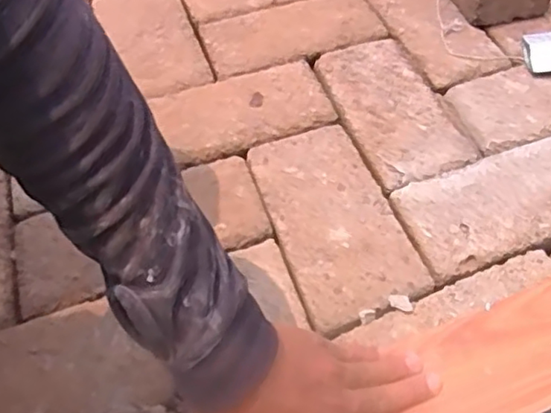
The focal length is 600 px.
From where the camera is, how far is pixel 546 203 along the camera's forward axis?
0.520 meters

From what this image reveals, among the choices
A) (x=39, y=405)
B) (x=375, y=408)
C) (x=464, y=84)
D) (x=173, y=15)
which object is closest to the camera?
(x=375, y=408)

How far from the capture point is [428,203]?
1.758 ft

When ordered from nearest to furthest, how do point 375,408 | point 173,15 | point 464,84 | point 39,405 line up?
point 375,408, point 39,405, point 464,84, point 173,15

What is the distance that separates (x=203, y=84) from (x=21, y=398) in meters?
0.346

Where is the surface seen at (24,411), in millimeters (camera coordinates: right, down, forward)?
(-169, 140, 465)

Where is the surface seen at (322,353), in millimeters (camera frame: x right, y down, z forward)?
(33, 92, 390)

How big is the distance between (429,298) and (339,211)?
0.375ft

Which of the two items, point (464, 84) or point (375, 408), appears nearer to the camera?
point (375, 408)

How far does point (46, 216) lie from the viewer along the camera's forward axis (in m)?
0.576

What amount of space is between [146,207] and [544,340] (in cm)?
31.6

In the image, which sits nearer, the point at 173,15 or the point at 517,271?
the point at 517,271

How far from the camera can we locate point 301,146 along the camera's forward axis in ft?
1.953

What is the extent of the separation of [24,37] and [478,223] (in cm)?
39.8

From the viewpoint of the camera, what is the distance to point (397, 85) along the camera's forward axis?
24.92 inches

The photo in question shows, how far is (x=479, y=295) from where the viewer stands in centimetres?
47.6

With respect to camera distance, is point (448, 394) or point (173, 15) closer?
point (448, 394)

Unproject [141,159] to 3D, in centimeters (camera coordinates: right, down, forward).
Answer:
(-5.9, -2.3, 28.7)

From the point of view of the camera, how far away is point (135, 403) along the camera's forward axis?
46.0 centimetres

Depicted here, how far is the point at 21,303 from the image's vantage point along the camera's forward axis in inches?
20.67

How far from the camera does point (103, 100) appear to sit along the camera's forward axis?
267 millimetres

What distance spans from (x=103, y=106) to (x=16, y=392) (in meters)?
0.289

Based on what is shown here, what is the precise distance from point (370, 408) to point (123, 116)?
24.7 centimetres
